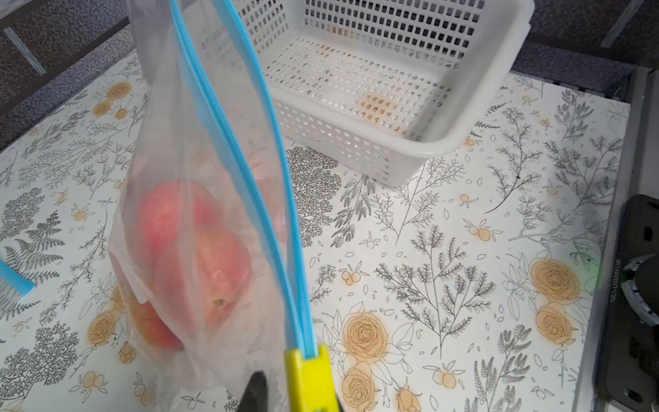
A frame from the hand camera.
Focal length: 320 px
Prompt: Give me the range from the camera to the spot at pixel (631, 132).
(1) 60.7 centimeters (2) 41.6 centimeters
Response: (2) 41.6 centimeters

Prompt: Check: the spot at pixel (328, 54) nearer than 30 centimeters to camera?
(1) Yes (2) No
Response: (2) No

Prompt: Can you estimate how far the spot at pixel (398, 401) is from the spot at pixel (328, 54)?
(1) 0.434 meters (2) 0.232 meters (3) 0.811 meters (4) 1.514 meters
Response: (1) 0.434 meters

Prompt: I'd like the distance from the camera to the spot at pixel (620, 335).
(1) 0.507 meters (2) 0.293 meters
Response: (2) 0.293 meters

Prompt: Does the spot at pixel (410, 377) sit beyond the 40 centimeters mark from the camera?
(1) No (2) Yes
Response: (1) No

